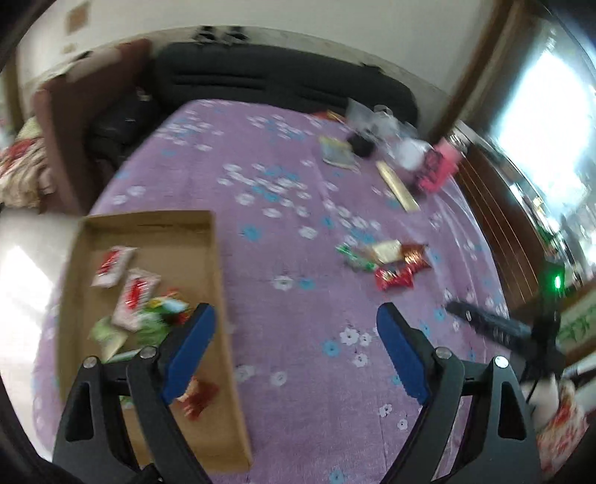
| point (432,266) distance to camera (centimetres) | 36.9 |
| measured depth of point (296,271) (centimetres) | 30.2 |
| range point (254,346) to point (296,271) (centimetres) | 11.3 |
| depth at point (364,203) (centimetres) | 41.7 |
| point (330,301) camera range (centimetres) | 29.0 |
